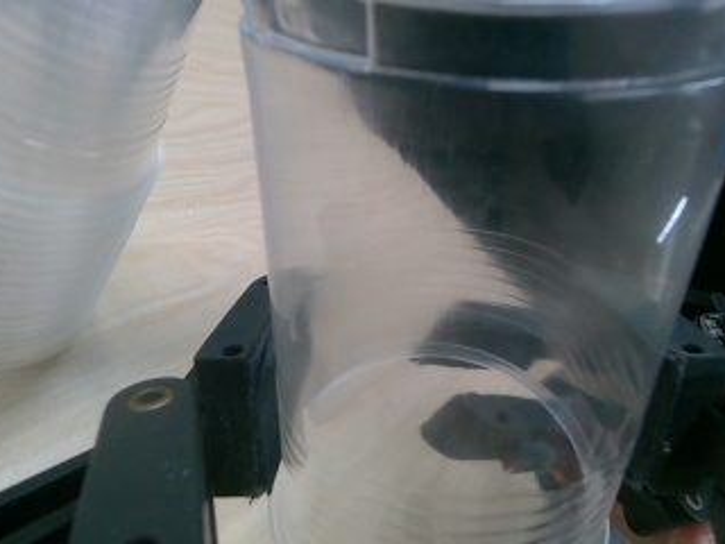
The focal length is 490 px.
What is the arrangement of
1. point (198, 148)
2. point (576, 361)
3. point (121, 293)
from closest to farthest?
point (576, 361) → point (121, 293) → point (198, 148)

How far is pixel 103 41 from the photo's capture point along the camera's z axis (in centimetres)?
11.9

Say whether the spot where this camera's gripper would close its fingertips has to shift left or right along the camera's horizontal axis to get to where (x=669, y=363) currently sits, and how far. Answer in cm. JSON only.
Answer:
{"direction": "right", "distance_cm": 2.8}

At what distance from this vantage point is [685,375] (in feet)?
0.218

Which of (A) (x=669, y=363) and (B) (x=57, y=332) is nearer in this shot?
(A) (x=669, y=363)

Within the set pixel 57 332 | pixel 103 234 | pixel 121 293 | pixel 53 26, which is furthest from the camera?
pixel 121 293

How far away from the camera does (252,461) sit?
0.076 m

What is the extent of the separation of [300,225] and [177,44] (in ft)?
0.329

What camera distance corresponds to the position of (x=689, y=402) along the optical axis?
68mm

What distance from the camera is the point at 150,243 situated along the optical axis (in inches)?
10.51

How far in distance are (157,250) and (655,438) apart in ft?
0.820

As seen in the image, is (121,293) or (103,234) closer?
(103,234)

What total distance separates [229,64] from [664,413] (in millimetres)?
450

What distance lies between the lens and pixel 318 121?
0.177 feet

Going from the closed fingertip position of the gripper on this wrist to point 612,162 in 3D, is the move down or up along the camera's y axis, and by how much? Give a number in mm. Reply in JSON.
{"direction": "up", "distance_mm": 18}

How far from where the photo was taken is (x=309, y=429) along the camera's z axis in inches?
2.90

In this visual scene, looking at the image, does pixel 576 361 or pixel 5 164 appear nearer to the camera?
pixel 576 361

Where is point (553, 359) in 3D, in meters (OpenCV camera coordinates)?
(0.024, 0.011, 0.060)

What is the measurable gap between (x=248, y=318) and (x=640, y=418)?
63 mm

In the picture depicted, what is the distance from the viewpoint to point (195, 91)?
380 millimetres

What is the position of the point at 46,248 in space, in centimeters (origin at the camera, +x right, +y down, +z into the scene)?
(-9.5, -0.7, 15.4)

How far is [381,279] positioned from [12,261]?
0.469 feet

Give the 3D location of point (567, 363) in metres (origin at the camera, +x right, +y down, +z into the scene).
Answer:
(0.026, 0.012, 0.061)

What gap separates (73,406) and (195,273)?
9.4cm

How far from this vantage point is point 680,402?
68mm

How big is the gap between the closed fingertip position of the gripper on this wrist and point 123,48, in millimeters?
98

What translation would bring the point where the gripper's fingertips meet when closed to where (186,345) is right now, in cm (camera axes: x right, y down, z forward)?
(-10.1, 2.8, 12.9)
